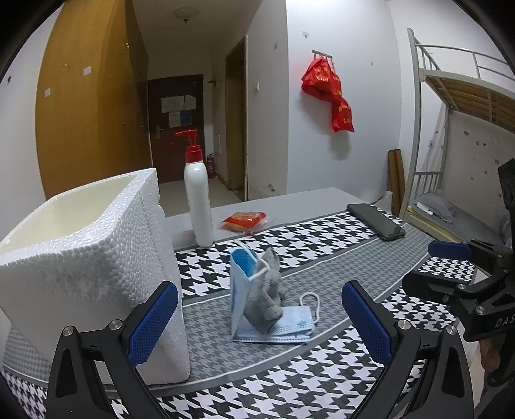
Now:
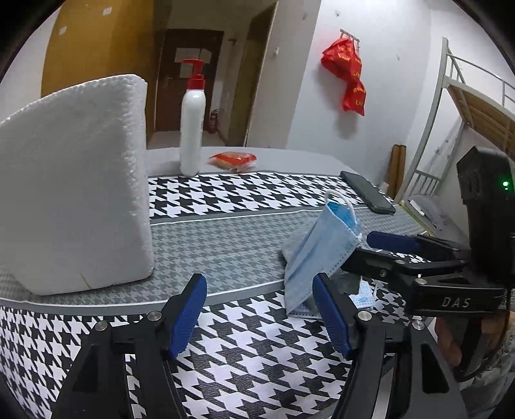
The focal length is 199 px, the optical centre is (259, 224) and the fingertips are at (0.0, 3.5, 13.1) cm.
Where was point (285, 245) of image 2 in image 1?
[312, 303]
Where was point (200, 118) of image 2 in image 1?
[205, 189]
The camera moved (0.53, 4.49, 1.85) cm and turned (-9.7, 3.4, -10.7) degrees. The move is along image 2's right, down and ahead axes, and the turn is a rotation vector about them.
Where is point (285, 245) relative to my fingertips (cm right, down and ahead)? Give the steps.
Match in image 1: (312, 303)
Lens distortion: too large to triangulate
Depth by eye ≈ 21.1 cm
Right of the camera = (x − centre x) × depth / focal length = (285 − 259) × 21.1 / 199 = 2.8 cm
Down from the camera = (y − centre y) × depth / focal length = (245 − 224) × 21.1 / 199 = 2.2 cm
Offset = (right, down, depth) − fingertips = (2.8, 2.2, 21.1) − (0.0, 3.5, 13.1) = (2.8, -1.3, 8.0) cm
If I closed now, would that point be between the fingertips? no
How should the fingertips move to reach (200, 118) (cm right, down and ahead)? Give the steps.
Match in image 1: (205, 189)
Lens distortion: too large to triangulate
Depth by eye ≈ 26.8 cm
Right of the camera ≈ -9.1 cm
Down from the camera ≈ -16.6 cm
Offset = (right, down, depth) − fingertips = (-9.1, -16.6, 26.8) − (0.0, 3.5, 13.1) = (-9.1, -20.1, 13.7) cm
If I closed now, would that point be between the fingertips? no
